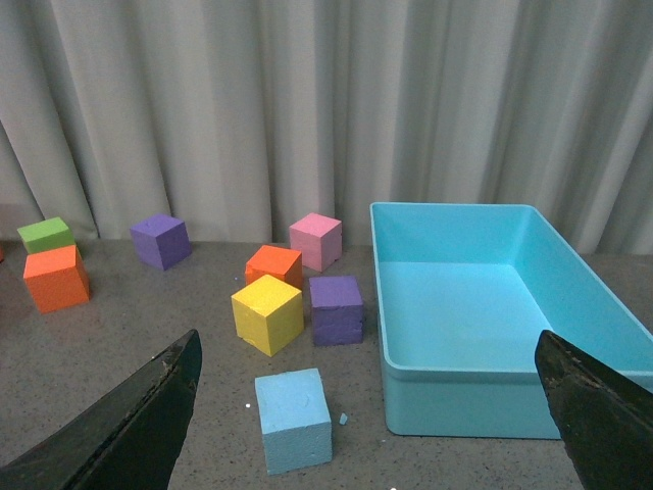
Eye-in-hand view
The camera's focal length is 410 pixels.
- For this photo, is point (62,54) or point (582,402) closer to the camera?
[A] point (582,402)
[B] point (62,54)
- [A] point (582,402)
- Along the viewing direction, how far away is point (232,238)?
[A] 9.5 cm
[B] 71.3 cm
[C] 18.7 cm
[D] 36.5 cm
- [B] 71.3 cm
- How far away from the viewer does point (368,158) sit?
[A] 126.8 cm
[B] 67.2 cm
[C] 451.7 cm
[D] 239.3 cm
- [B] 67.2 cm
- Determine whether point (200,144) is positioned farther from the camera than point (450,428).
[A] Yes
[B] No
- [A] Yes
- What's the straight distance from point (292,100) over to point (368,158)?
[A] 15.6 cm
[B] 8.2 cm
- [A] 15.6 cm
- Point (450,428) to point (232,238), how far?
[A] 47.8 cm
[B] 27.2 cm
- [A] 47.8 cm
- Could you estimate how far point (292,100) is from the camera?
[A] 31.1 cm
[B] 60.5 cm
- [B] 60.5 cm
